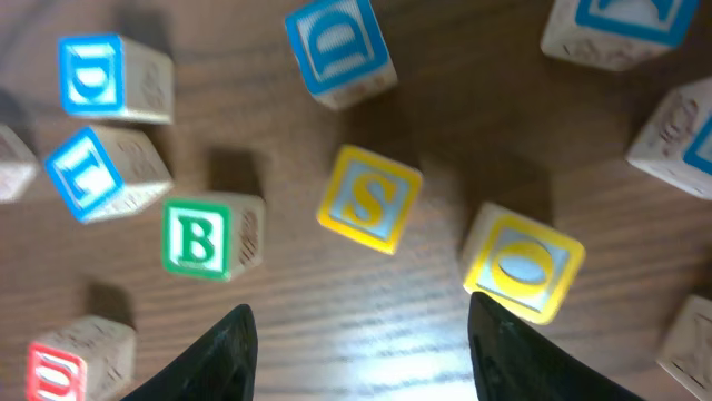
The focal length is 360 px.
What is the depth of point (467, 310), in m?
0.153
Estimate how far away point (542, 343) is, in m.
0.067
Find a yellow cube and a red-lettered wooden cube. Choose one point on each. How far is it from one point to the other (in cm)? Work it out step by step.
Yellow cube: at (374, 184), depth ≈ 12.5 cm
Red-lettered wooden cube: at (80, 360), depth ≈ 15.9 cm
Difference across the image ≈ 15.0 cm
Depth difference = 15.9 - 12.5 = 3.4 cm
Straight-line distance = √(difference across the image² + depth difference²) = √(15.0² + 3.4²) = 15.4 cm
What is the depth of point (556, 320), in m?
0.145
